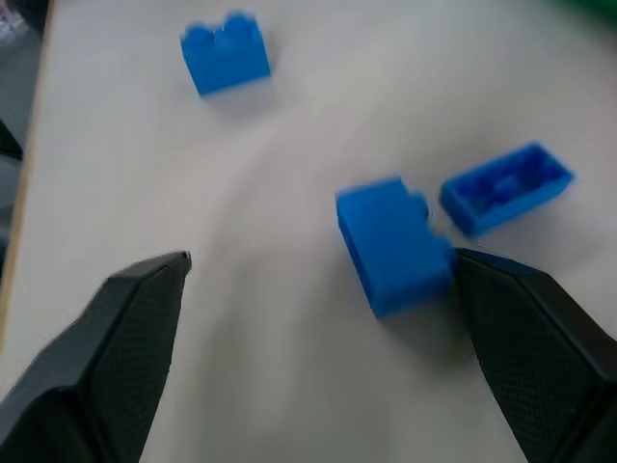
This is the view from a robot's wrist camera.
Input: Of the surface at (x=610, y=264) and the surface at (x=282, y=145), which one is farther from the camera?
Output: surface at (x=282, y=145)
Input: depth from camera for the surface at (x=296, y=447)
Use cm. Leave out the unit.
Output: 9.0
Input: What's farther from the viewpoint: the surface at (x=199, y=92) or the surface at (x=494, y=225)?
Output: surface at (x=199, y=92)
